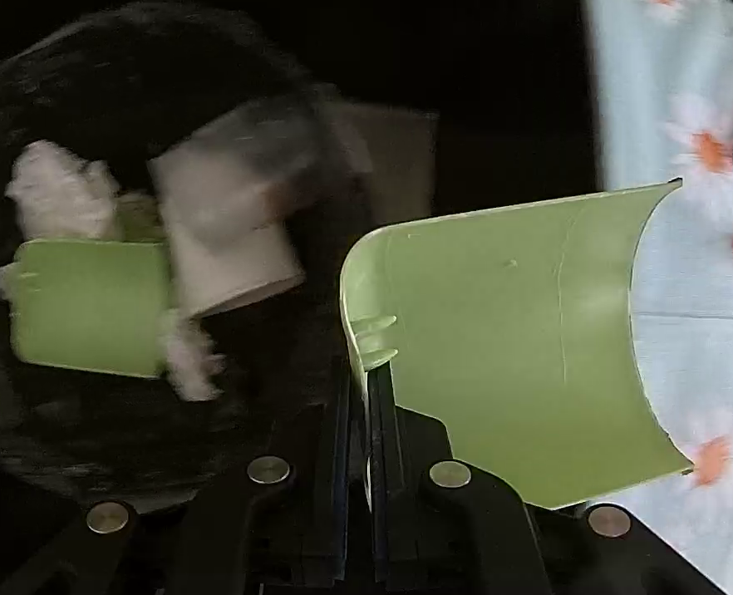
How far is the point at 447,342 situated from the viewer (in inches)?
4.76

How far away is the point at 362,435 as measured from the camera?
0.100 m

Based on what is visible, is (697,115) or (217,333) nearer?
(697,115)

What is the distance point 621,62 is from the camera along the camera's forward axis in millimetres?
194

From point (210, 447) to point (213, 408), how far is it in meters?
0.032

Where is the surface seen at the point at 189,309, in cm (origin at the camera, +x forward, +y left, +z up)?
(26.5, 9.5, -0.8)

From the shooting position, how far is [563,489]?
111mm

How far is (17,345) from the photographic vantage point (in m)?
0.238

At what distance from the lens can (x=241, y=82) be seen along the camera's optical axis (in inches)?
9.53

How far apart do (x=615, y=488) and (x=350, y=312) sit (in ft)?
0.256

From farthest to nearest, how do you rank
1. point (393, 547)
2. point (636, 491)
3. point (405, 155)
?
point (405, 155) → point (636, 491) → point (393, 547)

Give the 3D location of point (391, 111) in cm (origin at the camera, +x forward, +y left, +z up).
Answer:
(35.7, -1.8, 13.5)

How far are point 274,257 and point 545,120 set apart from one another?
0.516 feet

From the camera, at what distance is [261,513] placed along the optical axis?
0.073 metres

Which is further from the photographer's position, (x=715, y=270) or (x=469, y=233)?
(x=715, y=270)

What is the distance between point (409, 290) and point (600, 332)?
0.207 ft

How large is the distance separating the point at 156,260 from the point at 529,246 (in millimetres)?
218

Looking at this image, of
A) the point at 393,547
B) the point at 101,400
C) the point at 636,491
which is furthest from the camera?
the point at 101,400

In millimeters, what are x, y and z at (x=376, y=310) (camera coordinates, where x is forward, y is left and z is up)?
(108, -2, -3)

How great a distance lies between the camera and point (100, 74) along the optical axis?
0.772ft

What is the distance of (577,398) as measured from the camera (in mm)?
129

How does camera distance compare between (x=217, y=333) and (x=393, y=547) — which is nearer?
(x=393, y=547)

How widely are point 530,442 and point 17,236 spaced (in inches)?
11.95
